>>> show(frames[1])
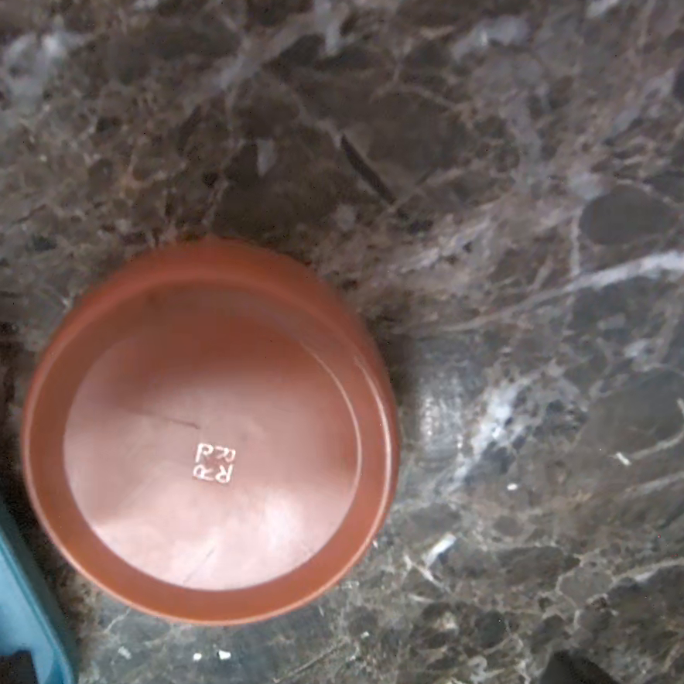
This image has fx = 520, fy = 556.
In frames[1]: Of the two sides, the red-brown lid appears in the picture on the left.
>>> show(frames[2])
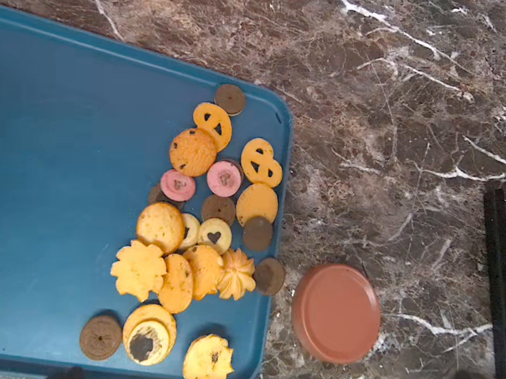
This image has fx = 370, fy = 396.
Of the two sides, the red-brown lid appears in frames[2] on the right.
